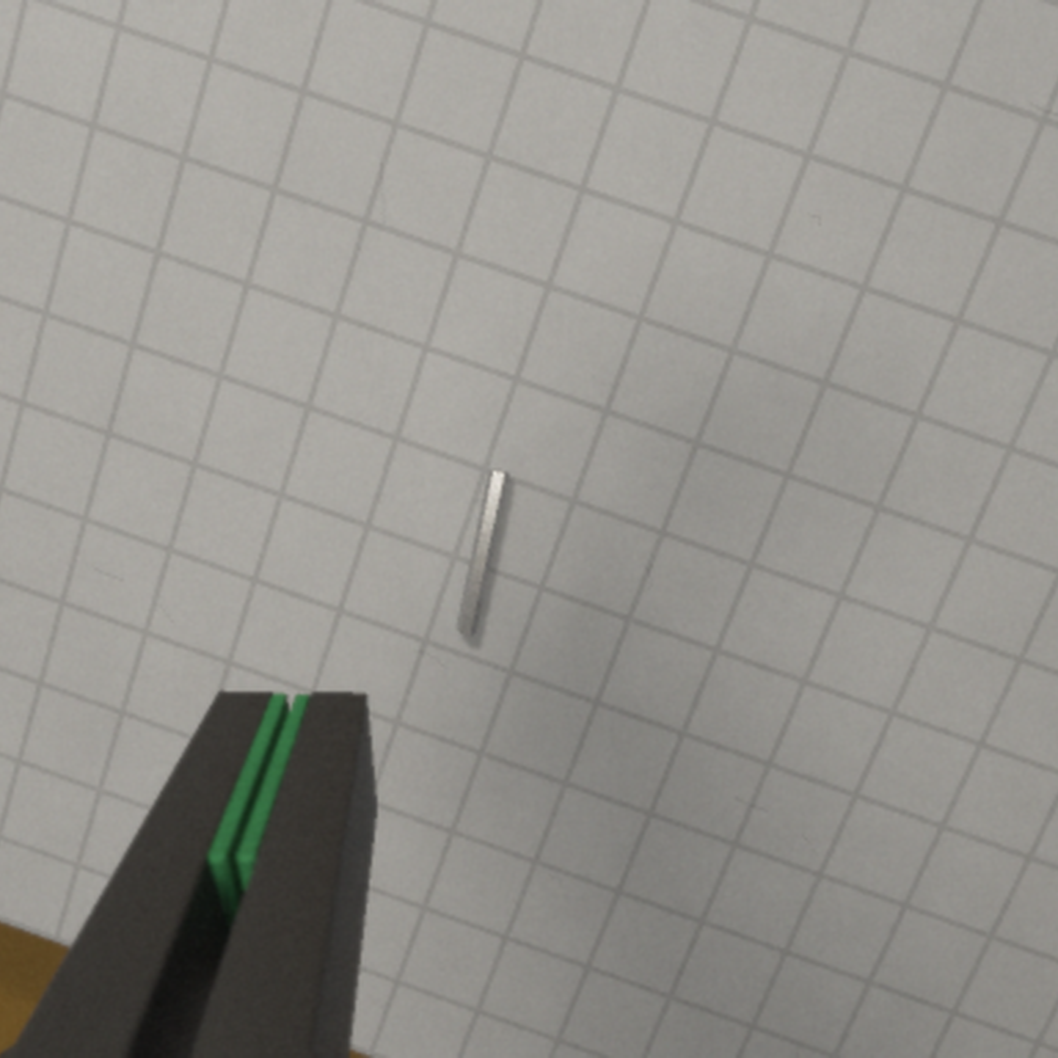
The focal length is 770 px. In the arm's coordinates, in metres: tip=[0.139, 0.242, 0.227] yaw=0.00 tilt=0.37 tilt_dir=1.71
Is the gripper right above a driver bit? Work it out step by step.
Driver bit: pixel (483, 549)
Going straight down, the gripper lands at: (479, 515)
Error right in the picture ≈ 0.003 m
Error up in the picture ≈ -0.014 m
Picture right, in the arm's axes = (cos(yaw), sin(yaw)) = (cos(0.00), sin(0.00)) = (1.000, 0.000)
Picture up, in the arm's axes = (-sin(yaw), cos(yaw)) = (0.000, 1.000)
Move = error right × picture right + error up × picture up = 0.003 × (1.000, 0.000) + (-0.014) × (0.000, 1.000) = (0.003, -0.014) m
Target = tip + move = (0.139, 0.242) + (0.003, -0.014) = (0.142, 0.228) m
Distance to move = √(0.003² + (-0.014)²) = 0.014 m
Lined up (within 0.02 m)? 0.014 < 0.02, so yes
